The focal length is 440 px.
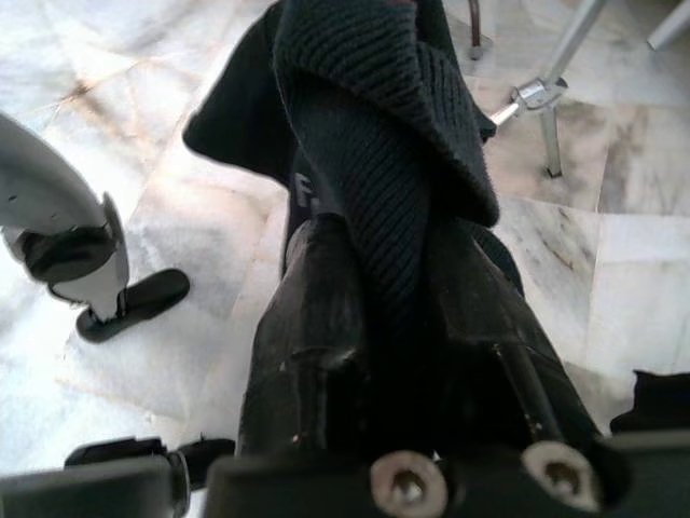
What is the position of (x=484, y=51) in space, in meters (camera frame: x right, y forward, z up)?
(0.353, 1.100, 0.512)

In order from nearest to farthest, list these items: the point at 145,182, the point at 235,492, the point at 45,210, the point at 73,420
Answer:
the point at 235,492 < the point at 45,210 < the point at 73,420 < the point at 145,182

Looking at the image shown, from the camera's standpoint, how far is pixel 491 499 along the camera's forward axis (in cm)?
5.4

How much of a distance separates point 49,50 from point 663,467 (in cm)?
123.1

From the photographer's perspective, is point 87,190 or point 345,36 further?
point 87,190

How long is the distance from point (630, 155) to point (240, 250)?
0.948 m

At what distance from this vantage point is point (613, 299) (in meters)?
0.920

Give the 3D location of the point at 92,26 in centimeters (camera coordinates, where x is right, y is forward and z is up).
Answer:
(-58.0, 98.7, 51.7)

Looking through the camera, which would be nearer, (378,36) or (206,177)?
(378,36)

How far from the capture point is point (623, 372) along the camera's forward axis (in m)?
0.869

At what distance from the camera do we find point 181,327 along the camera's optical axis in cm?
77.3

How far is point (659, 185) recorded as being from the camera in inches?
40.65

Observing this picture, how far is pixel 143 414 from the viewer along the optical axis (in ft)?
2.339

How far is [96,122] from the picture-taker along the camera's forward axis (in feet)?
2.968

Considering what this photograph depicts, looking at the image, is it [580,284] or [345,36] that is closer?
[345,36]

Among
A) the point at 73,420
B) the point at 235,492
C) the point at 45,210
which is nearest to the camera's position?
the point at 235,492

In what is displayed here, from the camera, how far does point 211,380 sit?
74.6 cm

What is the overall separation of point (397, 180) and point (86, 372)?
0.823m

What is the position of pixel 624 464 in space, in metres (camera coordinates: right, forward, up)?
(0.036, 0.056, -0.027)

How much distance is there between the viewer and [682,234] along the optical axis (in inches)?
39.14

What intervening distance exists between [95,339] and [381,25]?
806 millimetres

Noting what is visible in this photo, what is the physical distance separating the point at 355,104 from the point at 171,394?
0.771 metres

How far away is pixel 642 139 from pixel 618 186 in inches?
6.48
